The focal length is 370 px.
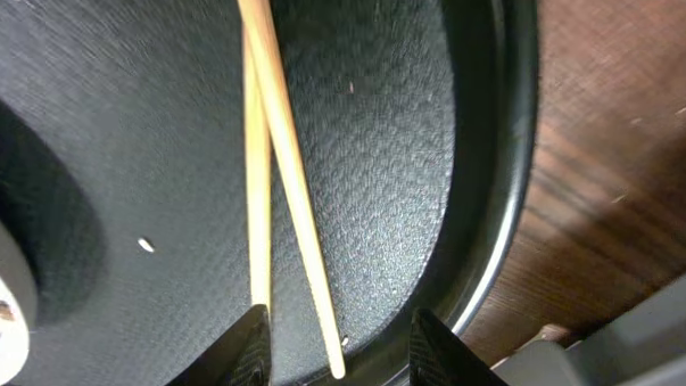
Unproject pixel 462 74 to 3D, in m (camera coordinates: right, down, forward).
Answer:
(0.033, -0.032, 0.101)

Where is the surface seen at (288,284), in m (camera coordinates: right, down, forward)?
(-0.023, 0.039, 0.157)

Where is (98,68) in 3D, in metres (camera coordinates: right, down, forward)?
(-0.071, -0.036, 0.105)

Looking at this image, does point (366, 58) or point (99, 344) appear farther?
point (99, 344)

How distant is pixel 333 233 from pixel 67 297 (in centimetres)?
13.0

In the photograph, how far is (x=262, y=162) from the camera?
0.122 m

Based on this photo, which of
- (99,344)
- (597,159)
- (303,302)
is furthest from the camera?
(99,344)

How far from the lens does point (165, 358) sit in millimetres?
193

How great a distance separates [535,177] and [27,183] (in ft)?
0.590

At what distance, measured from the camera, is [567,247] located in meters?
0.147

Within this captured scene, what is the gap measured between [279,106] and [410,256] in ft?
0.256

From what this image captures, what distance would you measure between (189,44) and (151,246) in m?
0.084

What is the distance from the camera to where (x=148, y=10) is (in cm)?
9.6

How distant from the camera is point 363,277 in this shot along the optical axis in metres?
0.154

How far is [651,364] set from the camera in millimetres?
138

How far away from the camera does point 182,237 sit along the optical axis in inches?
5.62

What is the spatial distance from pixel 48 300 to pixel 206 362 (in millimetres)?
154

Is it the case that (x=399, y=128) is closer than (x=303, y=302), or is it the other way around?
(x=399, y=128)

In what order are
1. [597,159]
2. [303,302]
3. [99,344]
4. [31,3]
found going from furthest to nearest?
[99,344], [303,302], [597,159], [31,3]

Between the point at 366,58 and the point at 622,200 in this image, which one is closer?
the point at 366,58

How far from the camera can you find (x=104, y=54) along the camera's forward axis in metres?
0.102

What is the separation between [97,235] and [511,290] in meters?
0.173

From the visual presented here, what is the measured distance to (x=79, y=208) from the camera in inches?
5.32
